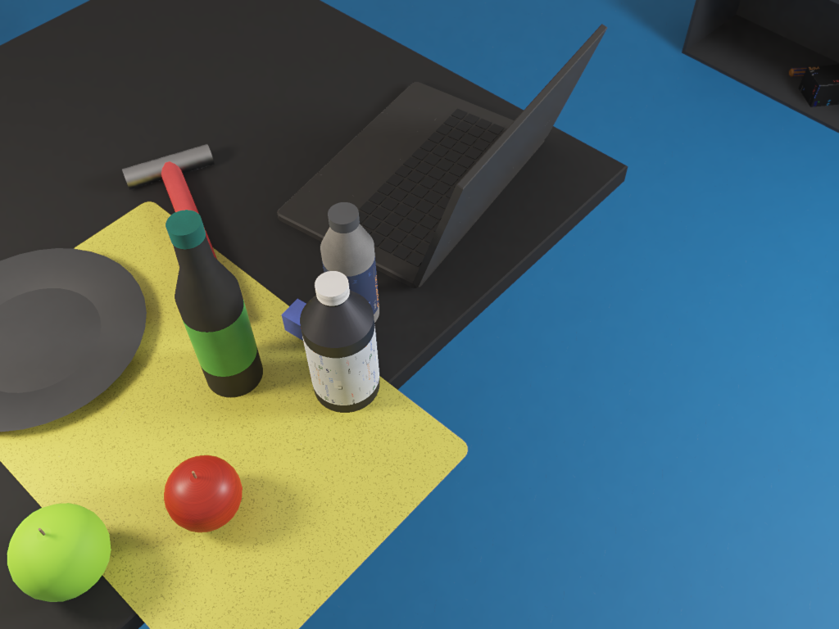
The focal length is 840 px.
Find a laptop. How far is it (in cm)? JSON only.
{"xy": [426, 169], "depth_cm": 106.4}
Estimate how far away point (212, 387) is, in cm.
87.2
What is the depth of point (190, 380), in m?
0.89
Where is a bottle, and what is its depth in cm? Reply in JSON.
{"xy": [213, 310], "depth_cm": 76.5}
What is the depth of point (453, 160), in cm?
107.2
